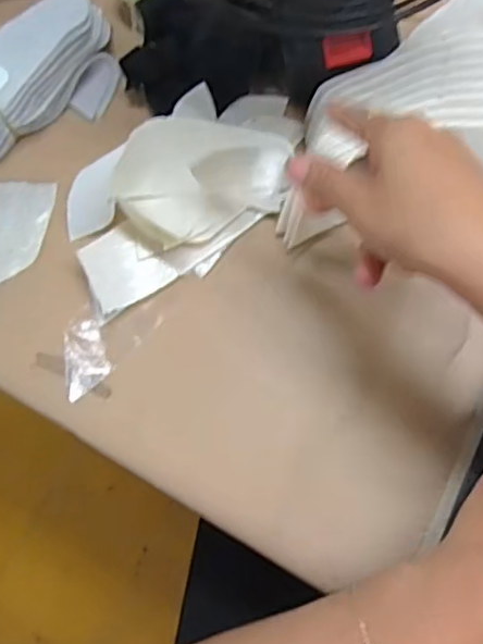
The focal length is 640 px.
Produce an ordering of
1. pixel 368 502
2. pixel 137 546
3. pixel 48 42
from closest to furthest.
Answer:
1. pixel 368 502
2. pixel 48 42
3. pixel 137 546

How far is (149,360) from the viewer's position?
1.353 ft

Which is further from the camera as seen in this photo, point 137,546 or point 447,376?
point 137,546

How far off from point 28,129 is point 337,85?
0.725 ft

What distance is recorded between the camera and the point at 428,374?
38.8 cm

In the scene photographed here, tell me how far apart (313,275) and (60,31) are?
0.244m

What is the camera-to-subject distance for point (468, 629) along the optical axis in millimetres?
286

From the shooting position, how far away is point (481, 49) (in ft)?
1.312

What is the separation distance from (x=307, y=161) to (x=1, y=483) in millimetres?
1026

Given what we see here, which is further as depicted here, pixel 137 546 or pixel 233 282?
pixel 137 546

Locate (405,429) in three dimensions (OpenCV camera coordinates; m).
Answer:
(0.098, 0.063, 0.387)

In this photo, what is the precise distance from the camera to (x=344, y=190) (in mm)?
287

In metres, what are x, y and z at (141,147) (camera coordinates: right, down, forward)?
(-0.061, -0.107, 0.385)

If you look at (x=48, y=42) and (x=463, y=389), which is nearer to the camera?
(x=463, y=389)

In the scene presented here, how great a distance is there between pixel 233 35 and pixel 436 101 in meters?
0.139

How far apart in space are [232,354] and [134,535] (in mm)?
801

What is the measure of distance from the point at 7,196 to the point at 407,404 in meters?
0.303

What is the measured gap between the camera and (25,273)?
432mm

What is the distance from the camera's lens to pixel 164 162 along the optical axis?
0.404 m

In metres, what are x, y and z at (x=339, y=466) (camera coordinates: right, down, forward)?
(0.059, 0.085, 0.389)

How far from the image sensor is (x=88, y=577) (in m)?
1.112

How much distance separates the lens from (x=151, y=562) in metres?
1.107

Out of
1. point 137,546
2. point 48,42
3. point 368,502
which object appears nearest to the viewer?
point 368,502
